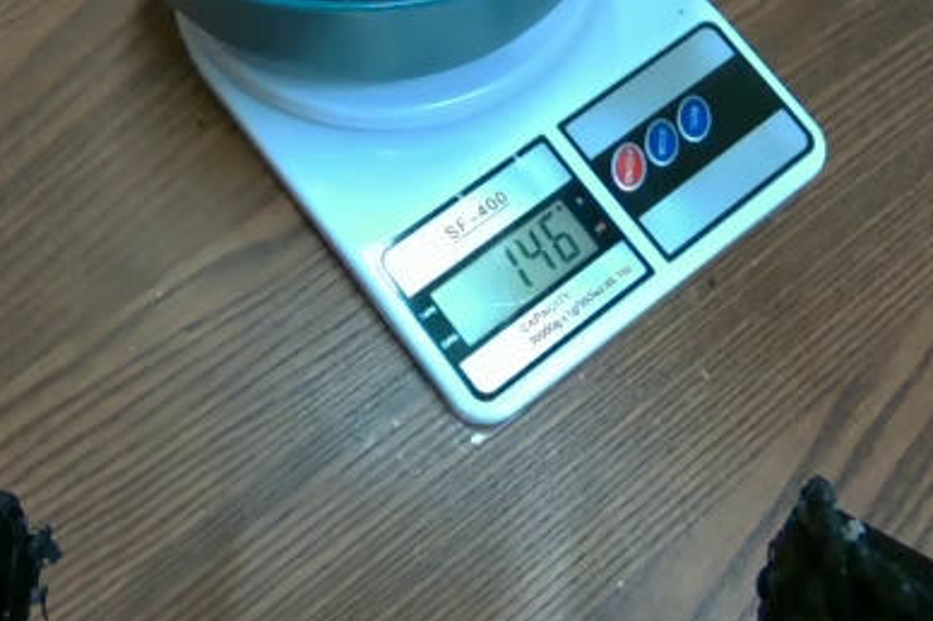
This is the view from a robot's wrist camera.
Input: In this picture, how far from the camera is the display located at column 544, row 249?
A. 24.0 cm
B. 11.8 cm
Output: A.
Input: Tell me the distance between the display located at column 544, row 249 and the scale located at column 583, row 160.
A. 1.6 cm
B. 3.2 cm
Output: B.
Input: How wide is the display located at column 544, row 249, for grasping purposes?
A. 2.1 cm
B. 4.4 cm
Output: A.
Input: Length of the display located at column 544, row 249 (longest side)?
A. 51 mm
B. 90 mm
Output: A.
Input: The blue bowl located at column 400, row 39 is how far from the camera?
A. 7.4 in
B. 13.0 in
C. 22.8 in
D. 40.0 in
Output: A.
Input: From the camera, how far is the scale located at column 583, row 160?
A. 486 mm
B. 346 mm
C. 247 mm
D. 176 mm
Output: C.
